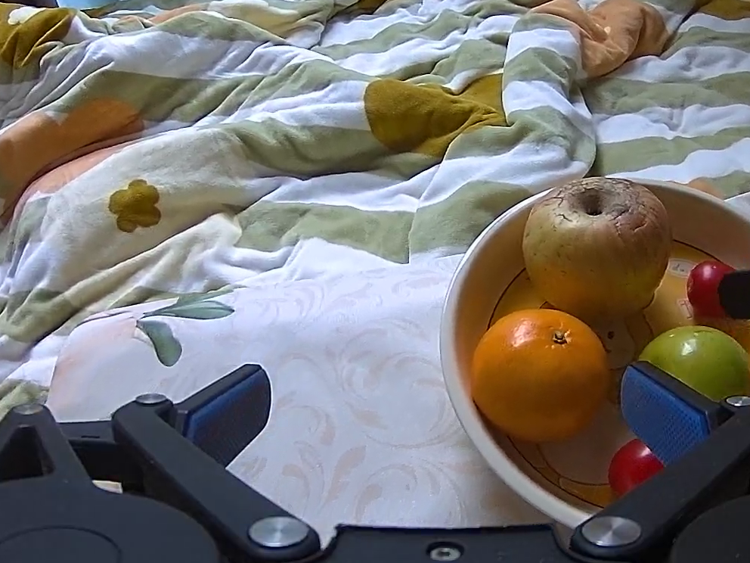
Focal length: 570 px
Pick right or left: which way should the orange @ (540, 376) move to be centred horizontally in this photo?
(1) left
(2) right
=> 1
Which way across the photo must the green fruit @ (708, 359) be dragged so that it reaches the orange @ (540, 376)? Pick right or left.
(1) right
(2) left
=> 2
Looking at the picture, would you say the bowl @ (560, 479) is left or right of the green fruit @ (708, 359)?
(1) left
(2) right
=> 1
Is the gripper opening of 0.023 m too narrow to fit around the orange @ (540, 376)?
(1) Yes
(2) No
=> 1
